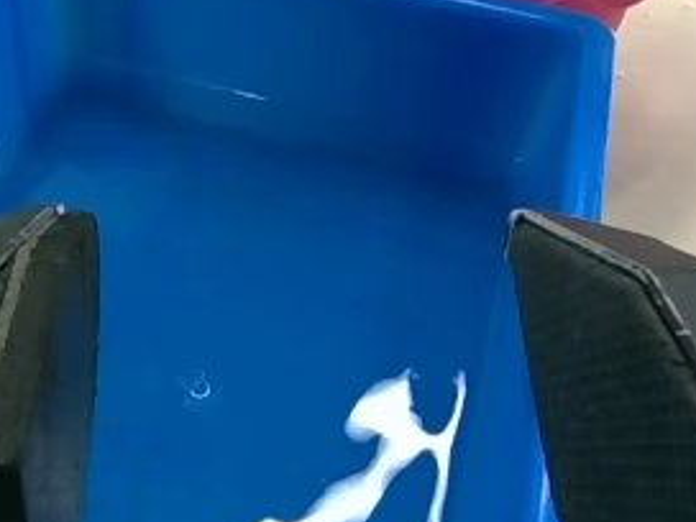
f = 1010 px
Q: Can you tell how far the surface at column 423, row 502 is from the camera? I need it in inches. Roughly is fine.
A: 10 inches
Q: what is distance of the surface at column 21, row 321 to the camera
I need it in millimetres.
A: 67 millimetres
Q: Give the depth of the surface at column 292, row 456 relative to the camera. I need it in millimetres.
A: 259 millimetres
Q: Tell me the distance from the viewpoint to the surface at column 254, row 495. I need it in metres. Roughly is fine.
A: 0.25 metres
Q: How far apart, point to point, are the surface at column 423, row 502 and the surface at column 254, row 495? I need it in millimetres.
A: 42 millimetres
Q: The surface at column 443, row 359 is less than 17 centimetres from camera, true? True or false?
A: False
